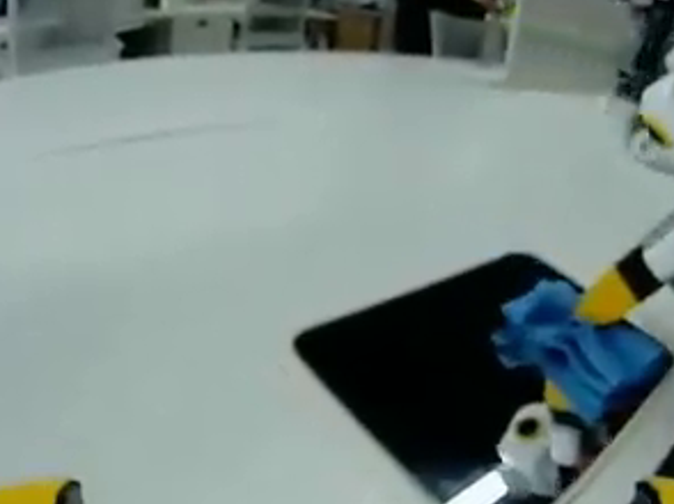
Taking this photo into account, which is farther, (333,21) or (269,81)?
(333,21)

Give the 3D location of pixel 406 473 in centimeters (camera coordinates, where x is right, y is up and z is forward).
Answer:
(3.1, -9.7, 19.8)

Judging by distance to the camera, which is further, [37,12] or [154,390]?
[37,12]

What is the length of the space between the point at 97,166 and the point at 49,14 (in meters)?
1.600

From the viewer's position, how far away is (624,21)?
52.97 inches

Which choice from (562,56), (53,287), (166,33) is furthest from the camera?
(166,33)

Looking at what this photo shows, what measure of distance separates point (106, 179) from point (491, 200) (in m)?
0.395

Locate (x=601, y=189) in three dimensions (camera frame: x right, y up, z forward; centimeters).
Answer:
(36.2, 8.9, 59.5)

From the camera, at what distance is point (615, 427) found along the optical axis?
22.7 centimetres

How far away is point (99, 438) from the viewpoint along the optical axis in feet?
0.645

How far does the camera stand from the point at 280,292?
313mm

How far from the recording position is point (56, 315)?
0.265m

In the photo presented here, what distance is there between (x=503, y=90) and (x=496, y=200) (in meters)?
0.806

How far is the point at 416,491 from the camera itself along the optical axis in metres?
0.193

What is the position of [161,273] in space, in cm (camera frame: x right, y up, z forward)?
(-11.9, -1.4, 31.7)

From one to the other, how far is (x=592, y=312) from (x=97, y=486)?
0.284 metres

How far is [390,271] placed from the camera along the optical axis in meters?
0.349

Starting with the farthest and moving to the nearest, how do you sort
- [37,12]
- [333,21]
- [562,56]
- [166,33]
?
[333,21] > [166,33] > [37,12] > [562,56]

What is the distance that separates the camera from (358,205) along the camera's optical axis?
44.1 centimetres

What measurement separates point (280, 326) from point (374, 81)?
0.860 metres

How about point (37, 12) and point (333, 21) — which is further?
point (333, 21)

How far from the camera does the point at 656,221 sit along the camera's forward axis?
0.525 meters

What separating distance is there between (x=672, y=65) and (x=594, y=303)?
152 mm
